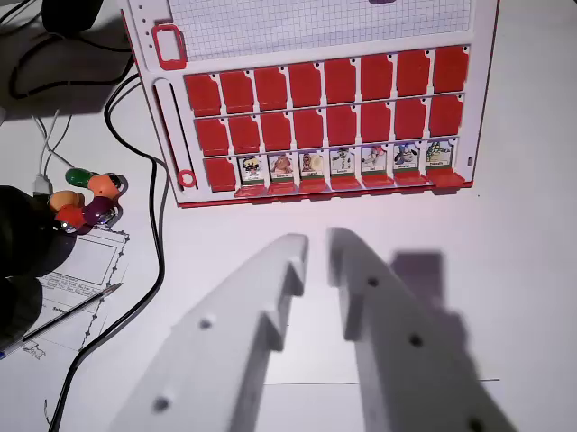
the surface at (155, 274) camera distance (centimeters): 32.4
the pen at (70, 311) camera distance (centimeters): 31.5
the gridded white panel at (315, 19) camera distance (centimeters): 26.0
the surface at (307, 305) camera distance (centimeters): 29.9
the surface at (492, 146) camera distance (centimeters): 34.2
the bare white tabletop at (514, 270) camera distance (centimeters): 29.7
